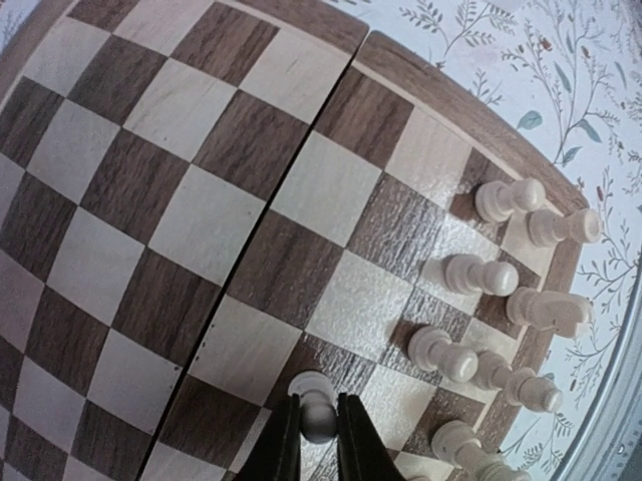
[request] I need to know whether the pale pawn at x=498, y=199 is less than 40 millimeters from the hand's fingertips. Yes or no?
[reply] No
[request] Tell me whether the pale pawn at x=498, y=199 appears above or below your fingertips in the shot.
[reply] Above
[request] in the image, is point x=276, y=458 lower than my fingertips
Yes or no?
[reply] Yes
